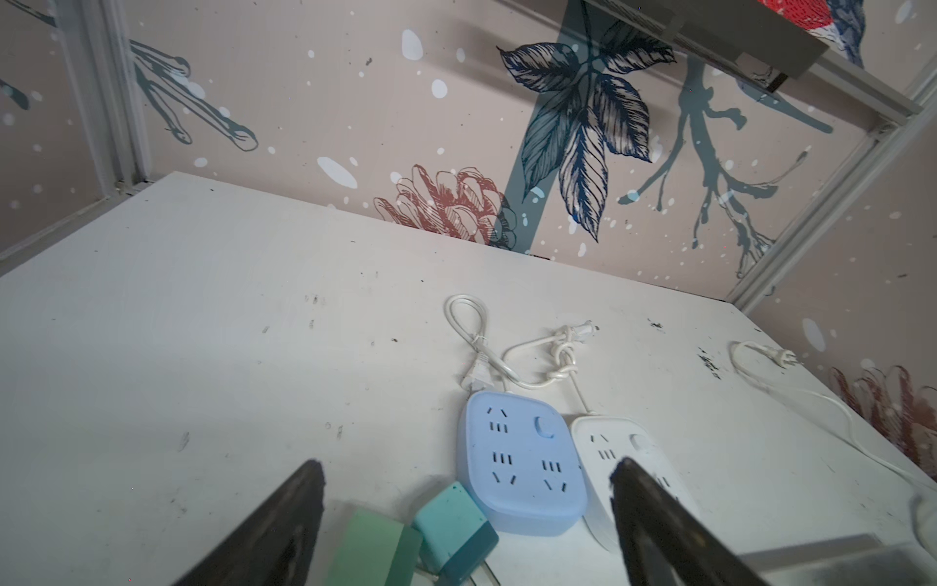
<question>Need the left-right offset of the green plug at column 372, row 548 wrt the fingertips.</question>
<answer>Close to 53 mm to the left.</answer>
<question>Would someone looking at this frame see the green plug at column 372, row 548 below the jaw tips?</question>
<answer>Yes.</answer>
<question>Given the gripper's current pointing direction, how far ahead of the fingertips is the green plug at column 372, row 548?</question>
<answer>Estimated 45 mm.</answer>
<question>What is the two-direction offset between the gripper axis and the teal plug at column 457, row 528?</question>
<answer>Go 4 mm to the left and 136 mm down.</answer>
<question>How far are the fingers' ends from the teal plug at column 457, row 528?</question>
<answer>Approximately 150 mm.</answer>
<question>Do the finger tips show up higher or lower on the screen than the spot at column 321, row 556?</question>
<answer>The finger tips are higher in the frame.</answer>
